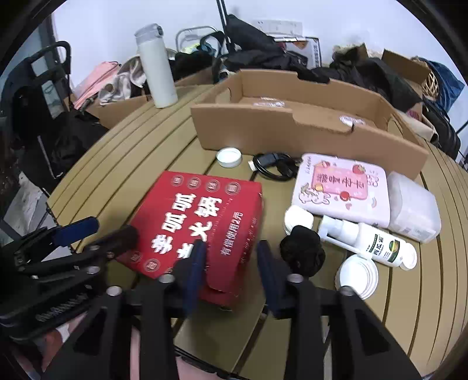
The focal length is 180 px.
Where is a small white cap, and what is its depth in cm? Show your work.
Position in the image: (229, 157)
Edges: (216, 157), (242, 157)
Span in pixels = 242 - 216 = 26 px
True span: about 3.1 cm
Distance = focal length * true span / span in pixels = 180 * 3.1 / 26 = 21.5 cm
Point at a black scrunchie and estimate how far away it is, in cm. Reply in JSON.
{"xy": [303, 254], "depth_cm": 11.7}
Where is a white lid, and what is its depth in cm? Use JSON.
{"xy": [357, 276], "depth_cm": 10.9}
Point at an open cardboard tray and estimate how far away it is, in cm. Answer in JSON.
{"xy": [292, 131], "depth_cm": 17.7}
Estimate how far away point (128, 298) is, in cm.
6.0
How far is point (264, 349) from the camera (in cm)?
9.8
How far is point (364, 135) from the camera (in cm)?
14.4
